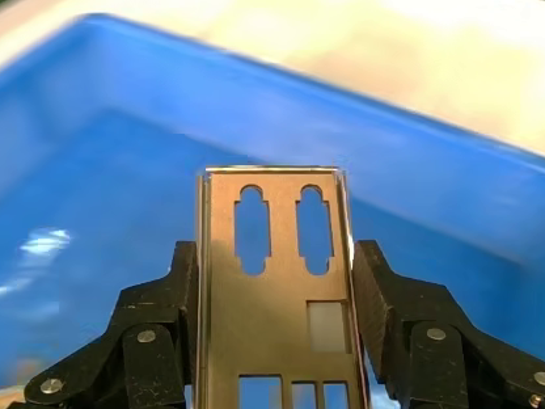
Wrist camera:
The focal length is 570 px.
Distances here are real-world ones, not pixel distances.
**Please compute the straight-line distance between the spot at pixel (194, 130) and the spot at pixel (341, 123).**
4.4in.

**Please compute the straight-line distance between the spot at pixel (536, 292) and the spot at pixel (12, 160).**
12.4in.

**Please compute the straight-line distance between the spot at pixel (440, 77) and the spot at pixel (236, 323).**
14.4in.

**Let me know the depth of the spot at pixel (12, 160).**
13.9in.

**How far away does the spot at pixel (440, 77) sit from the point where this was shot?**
18.3in.

